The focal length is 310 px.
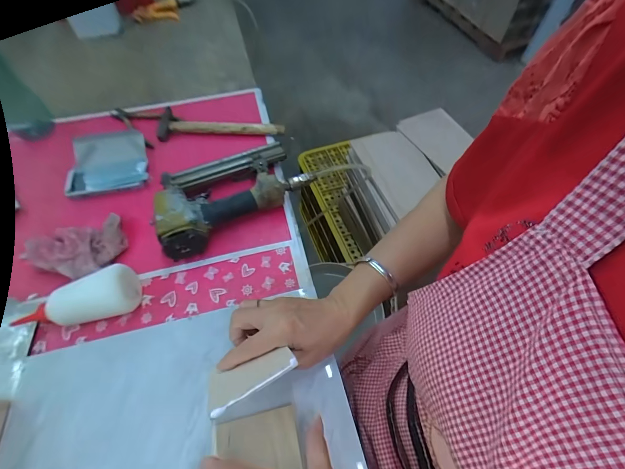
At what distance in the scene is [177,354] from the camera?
37.6cm

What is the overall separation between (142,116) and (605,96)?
2.379 feet

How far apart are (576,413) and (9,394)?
0.526 metres

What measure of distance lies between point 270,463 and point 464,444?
218 millimetres

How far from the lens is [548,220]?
17.2 cm

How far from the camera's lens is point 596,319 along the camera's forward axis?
14.4 cm

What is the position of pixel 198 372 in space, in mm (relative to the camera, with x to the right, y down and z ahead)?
(-137, 166, 369)

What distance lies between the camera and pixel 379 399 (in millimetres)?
367

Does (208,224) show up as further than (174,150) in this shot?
No

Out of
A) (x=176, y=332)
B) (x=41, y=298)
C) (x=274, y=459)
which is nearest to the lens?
(x=274, y=459)

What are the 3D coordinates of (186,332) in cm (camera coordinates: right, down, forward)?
(-16.0, 12.4, 39.0)

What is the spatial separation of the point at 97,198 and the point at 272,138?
1.087ft

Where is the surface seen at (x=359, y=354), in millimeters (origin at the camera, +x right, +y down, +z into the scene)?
(68, 173, 444)

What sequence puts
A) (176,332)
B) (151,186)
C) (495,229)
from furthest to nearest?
(151,186)
(176,332)
(495,229)

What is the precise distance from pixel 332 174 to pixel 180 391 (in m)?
0.833

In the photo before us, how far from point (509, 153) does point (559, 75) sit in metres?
0.059

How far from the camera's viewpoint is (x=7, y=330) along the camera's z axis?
40.7cm

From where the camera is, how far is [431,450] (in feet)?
0.856

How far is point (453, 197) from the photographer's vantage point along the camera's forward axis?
1.086 feet

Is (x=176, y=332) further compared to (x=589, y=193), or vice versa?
(x=176, y=332)

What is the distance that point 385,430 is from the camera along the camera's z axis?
34.5 centimetres

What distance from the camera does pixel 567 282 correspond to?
6.18 inches

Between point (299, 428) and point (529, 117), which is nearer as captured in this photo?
point (529, 117)
